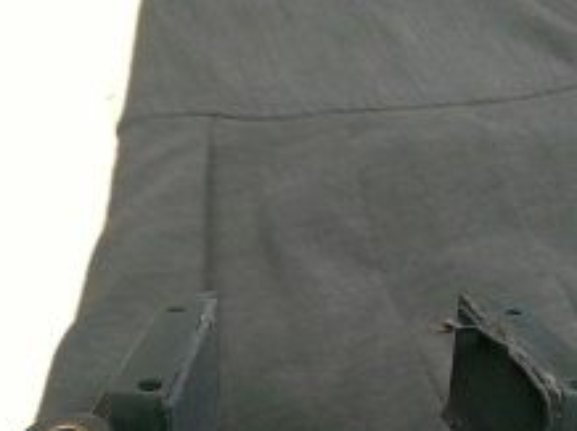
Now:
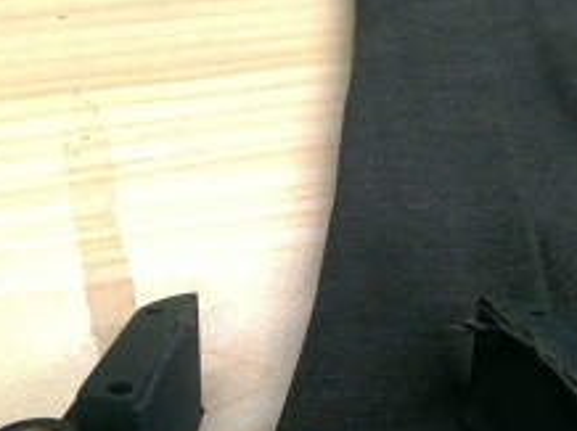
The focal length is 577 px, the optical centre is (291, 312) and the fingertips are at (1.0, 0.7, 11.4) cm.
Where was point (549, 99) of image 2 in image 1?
[261, 252]
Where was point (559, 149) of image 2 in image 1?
[264, 293]
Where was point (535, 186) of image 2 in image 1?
[244, 322]
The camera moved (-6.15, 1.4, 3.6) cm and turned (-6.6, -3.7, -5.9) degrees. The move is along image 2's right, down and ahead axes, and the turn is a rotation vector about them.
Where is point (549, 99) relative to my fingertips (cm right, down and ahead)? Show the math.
Same point in image 1: (261, 252)
Lens distortion: small
Without the rotation = (261, 252) rotated by (6.6, 3.7, 5.9) degrees = (308, 183)
Parallax in x = 308 - 549 = -241 px
Pixels from centre = 308 - 291 = 17 px
Depth = (focal length × move right - pixels from centre × move ahead) / parallax = (577 × (-6.15) - 17 × 3.6) / (-241) = (-3548.55 - 61.2) / (-241) = -3609.75 / (-241) = 15.0 cm
Right of the camera = (x - centre x) × depth / focal length = (549 - 291) × 15.0 / 577 = 6.7 cm
Down from the camera = (y - centre y) × depth / focal length = (99 - 312) × 15.0 / 577 = -5.5 cm
Offset = (right, down, depth) - fingertips = (6.7, -5.5, 15.0) - (1.0, 0.7, 11.4) = (5.7, -6.2, 3.6) cm
If I closed now, would that point be between the fingertips? no
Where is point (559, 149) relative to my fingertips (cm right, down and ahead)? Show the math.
Same point in image 1: (264, 293)
Lens distortion: small
Without the rotation = (264, 293) rotated by (6.6, 3.7, 5.9) degrees = (307, 225)
Parallax in x = 307 - 559 = -252 px
Pixels from centre = 307 - 291 = 16 px
Depth = (focal length × move right - pixels from centre × move ahead) / parallax = (577 × (-6.15) - 16 × 3.6) / (-252) = (-3548.55 - 57.6) / (-252) = -3606.15 / (-252) = 14.3 cm
Right of the camera = (x - centre x) × depth / focal length = (559 - 291) × 14.3 / 577 = 6.6 cm
Down from the camera = (y - centre y) × depth / focal length = (149 - 312) × 14.3 / 577 = -4.0 cm
Offset = (right, down, depth) - fingertips = (6.6, -4.0, 14.3) - (1.0, 0.7, 11.4) = (5.6, -4.7, 2.9) cm
If I closed now, would that point be between the fingertips? no
